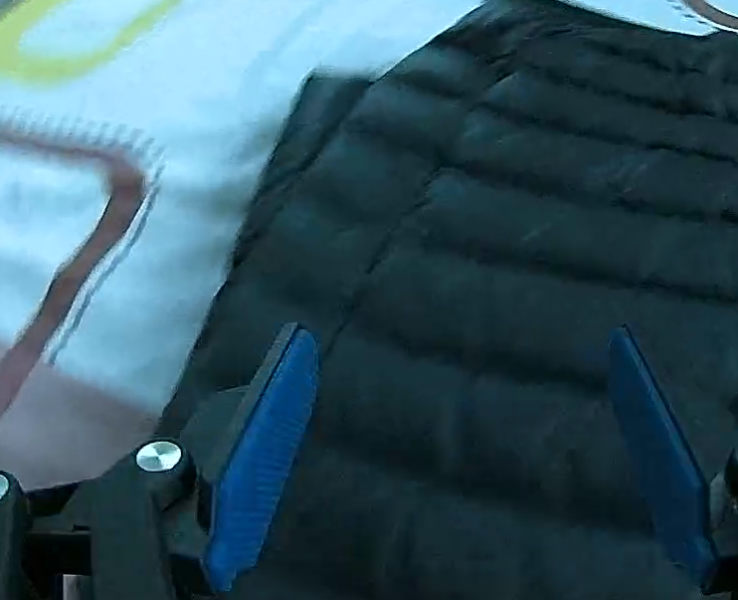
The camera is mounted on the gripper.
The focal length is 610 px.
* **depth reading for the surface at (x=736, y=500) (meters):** 0.069
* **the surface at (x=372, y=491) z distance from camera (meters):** 0.156
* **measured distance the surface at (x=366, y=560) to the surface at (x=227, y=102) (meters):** 0.281
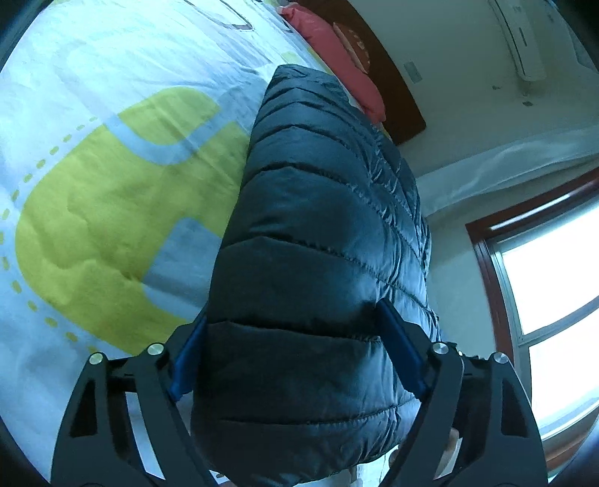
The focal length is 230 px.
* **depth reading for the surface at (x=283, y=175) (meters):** 0.118
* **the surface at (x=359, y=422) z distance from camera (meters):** 0.077
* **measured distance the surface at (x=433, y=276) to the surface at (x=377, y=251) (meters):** 1.004
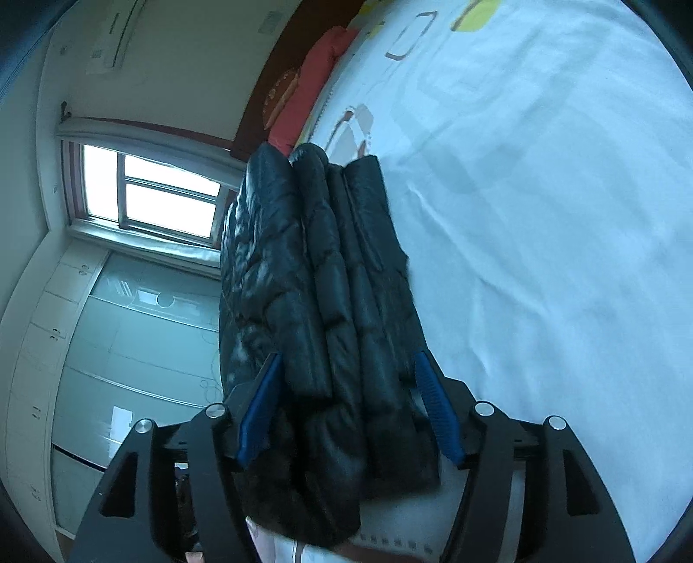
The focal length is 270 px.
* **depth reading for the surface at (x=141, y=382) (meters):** 1.466
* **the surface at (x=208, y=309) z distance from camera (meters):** 2.217
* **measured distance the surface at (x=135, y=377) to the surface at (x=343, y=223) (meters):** 2.186
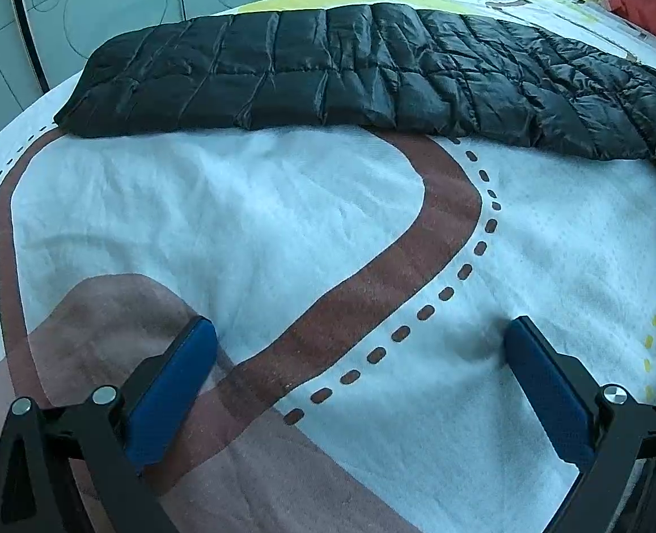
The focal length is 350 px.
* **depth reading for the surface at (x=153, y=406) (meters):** 0.073
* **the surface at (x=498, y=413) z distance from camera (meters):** 0.086
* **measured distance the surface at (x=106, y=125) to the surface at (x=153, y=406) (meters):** 0.165
